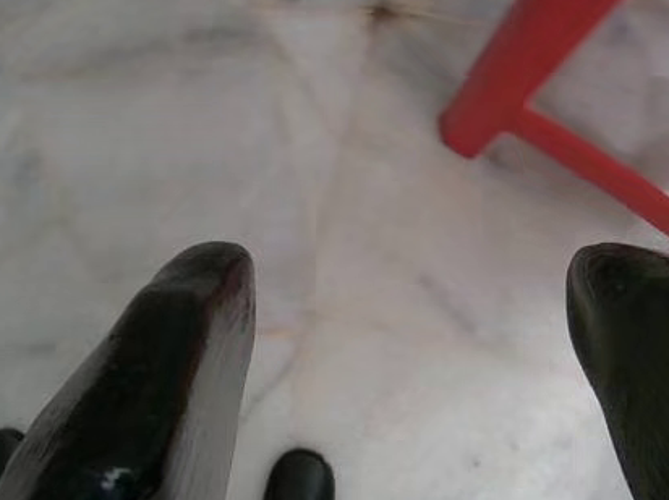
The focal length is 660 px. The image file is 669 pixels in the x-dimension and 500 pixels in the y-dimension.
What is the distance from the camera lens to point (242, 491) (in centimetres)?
63.0

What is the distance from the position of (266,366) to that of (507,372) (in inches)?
9.36

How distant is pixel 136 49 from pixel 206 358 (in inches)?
30.40

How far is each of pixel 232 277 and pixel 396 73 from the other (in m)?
0.654

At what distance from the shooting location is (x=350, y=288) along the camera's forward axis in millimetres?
663

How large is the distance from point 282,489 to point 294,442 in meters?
0.046

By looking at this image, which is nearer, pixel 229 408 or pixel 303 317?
pixel 229 408

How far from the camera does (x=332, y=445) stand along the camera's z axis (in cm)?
63.8

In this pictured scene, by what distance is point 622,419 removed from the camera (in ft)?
0.287

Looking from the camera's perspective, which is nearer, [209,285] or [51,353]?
[209,285]

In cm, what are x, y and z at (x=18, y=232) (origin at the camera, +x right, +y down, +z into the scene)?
(-33.7, -1.9, 69.0)

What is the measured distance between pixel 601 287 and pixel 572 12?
1.302 feet

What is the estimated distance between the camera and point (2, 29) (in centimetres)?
78.7

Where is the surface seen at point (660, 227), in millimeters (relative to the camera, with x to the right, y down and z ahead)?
(306, -21, 629)

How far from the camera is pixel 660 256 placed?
88 mm

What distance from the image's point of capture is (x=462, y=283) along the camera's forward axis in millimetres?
664

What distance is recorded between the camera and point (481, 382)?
2.131 ft

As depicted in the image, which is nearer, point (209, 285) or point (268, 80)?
point (209, 285)

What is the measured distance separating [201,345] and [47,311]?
66.6 cm

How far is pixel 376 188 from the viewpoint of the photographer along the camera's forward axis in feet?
2.224

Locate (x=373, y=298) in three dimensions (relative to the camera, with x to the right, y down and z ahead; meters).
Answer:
(0.038, 0.049, 0.661)
